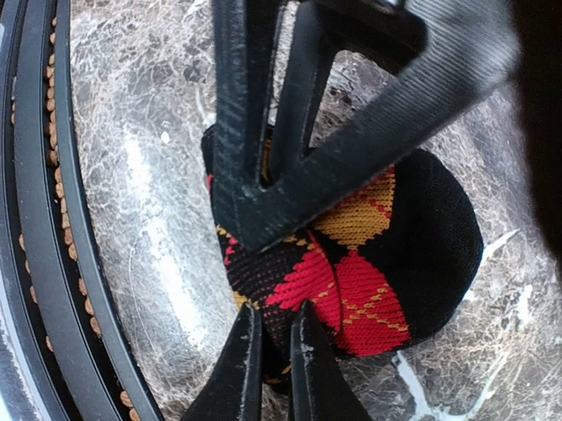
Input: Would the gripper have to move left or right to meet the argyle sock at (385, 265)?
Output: That's right.
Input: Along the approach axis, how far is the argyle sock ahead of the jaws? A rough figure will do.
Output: About 20 mm, forward only.
